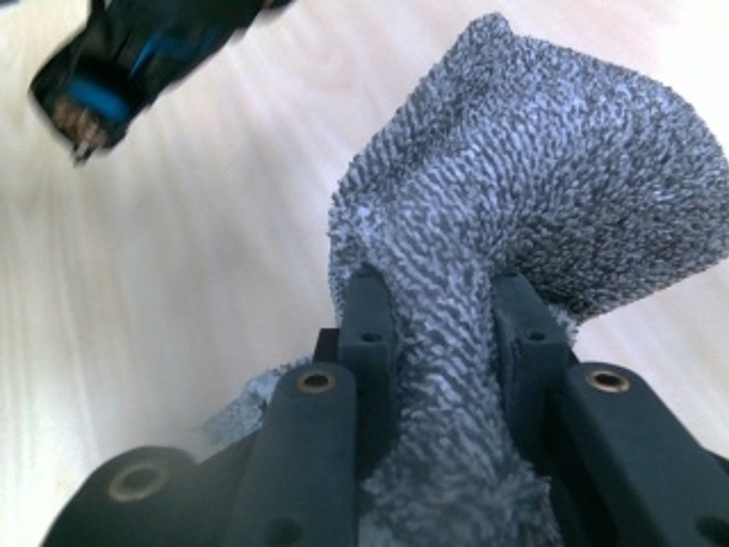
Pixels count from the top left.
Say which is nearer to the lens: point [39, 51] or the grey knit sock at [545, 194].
grey knit sock at [545, 194]

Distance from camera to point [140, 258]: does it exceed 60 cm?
no

